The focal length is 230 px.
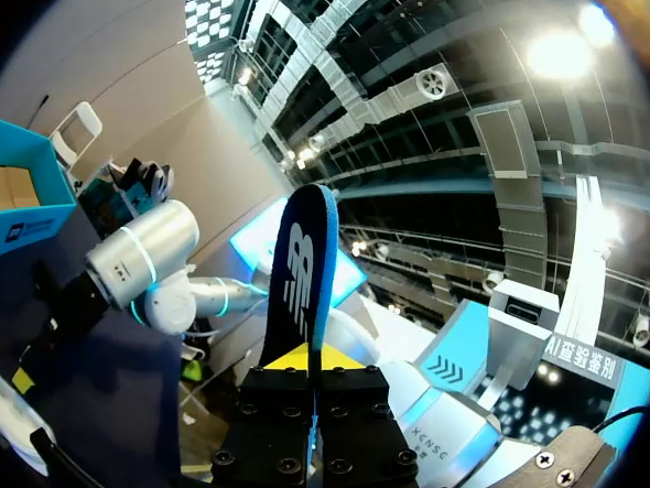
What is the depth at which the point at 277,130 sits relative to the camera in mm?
6351

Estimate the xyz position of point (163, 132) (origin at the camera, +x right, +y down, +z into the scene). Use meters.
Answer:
(-1.656, -1.184, 1.791)

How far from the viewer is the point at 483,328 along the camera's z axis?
1.730 meters

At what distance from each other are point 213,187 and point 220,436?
2.285m

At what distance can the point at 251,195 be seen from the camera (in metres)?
2.164

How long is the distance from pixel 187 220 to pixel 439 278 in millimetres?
6604

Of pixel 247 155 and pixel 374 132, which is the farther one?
pixel 374 132

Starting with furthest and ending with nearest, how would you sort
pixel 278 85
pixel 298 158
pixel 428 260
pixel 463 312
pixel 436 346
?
pixel 298 158
pixel 428 260
pixel 278 85
pixel 463 312
pixel 436 346

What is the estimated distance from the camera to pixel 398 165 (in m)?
5.110

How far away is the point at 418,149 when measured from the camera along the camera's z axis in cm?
436.9

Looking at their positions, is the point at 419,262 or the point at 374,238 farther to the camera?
the point at 374,238

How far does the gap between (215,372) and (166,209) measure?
2247 mm

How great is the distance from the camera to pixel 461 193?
4054mm

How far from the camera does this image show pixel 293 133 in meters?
6.349

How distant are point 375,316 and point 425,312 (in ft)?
14.460

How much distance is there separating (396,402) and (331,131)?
221.88 inches

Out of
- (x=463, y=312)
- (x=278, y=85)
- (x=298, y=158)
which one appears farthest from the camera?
(x=298, y=158)

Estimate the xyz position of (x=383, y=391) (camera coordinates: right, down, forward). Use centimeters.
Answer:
(2.2, 5.3, 7.0)

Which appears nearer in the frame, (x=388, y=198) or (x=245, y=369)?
(x=245, y=369)

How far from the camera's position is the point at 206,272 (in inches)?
77.79

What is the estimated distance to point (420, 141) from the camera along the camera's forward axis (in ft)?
13.743

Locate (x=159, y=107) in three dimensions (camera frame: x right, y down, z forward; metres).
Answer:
(-1.674, -1.432, 1.628)

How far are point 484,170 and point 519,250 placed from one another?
69.90 inches
